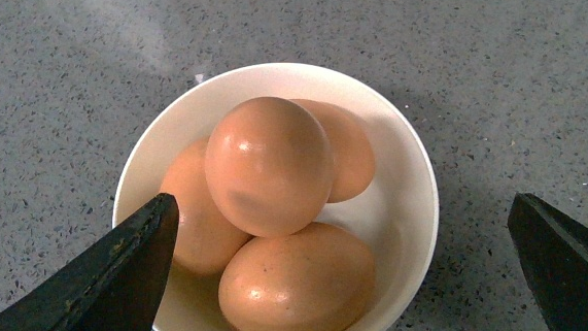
**If this image were displayed normally, would the part of the bowl near [393, 216] show up on the left or right half?**
Right.

**Moving the bowl near [393, 216] away from the photo's centre by pulling: which side is the puller on, right or left?**
Right.

